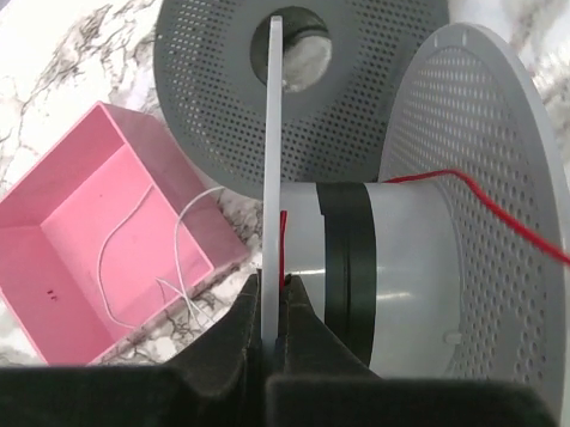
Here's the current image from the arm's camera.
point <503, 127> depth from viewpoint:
125 millimetres
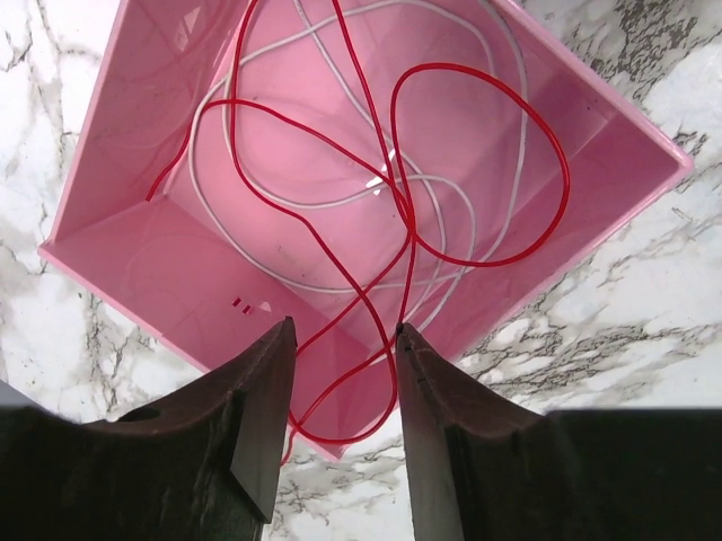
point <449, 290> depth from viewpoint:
204 millimetres
